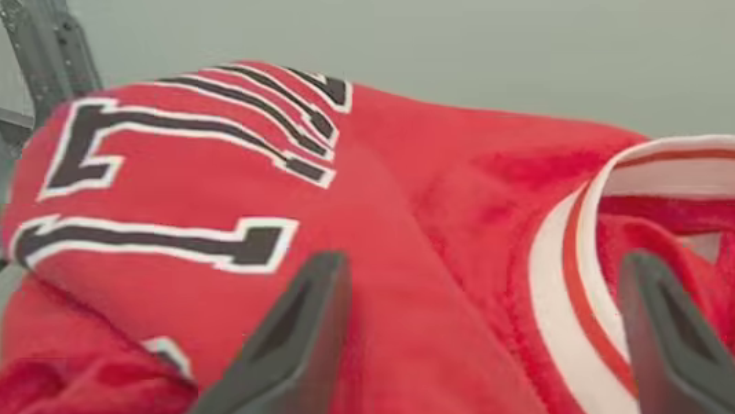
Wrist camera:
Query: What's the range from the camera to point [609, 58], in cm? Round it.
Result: Depth: 51cm.
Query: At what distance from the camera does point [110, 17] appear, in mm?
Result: Roughly 626mm.
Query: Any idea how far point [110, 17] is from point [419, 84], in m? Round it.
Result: ~0.28m
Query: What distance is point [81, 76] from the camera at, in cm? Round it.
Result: 67cm.
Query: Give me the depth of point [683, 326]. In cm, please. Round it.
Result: I'd estimate 9cm.
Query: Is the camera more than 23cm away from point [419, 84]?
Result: yep
